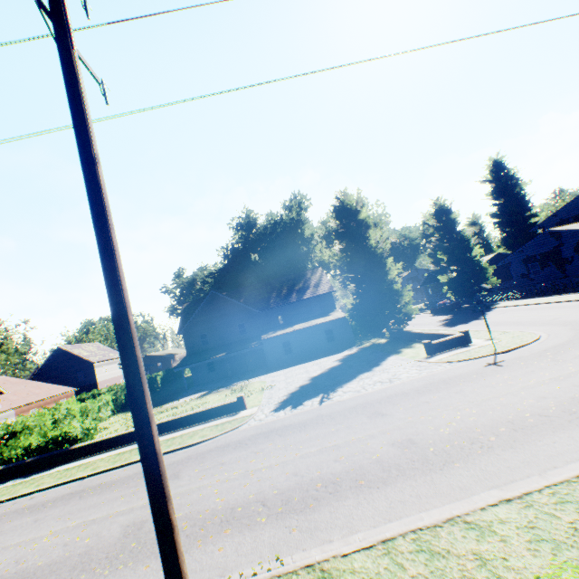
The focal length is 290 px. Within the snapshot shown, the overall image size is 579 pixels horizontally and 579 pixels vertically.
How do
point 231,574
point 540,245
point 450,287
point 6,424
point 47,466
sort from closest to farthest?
point 231,574
point 47,466
point 6,424
point 540,245
point 450,287

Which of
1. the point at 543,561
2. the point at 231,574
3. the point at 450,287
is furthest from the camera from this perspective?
the point at 450,287

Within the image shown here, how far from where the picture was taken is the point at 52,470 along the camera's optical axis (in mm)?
15625

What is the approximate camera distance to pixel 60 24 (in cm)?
371

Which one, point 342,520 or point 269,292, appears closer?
point 342,520

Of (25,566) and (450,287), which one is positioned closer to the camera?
(25,566)

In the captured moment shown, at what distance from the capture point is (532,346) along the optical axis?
47.0ft

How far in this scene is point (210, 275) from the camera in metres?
55.4

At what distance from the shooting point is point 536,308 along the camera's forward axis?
79.2 feet

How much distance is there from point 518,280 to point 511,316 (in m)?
15.9

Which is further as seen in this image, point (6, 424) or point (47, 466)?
point (6, 424)

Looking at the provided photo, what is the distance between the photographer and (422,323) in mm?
35406

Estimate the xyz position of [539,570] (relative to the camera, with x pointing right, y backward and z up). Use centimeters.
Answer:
(347, -402, -390)

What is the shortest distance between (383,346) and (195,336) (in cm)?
2334

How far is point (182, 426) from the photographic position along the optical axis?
1705 centimetres

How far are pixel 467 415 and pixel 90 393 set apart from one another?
55808mm

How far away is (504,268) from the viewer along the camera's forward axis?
177 ft

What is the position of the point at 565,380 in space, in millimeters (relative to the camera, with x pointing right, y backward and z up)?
(9286, -9727, -3055)

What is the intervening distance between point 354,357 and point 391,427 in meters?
15.4

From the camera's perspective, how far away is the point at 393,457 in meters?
8.00

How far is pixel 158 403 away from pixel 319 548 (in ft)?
94.0

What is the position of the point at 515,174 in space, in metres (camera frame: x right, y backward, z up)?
(43.78, -56.16, 22.37)

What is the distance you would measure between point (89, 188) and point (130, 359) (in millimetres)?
2088
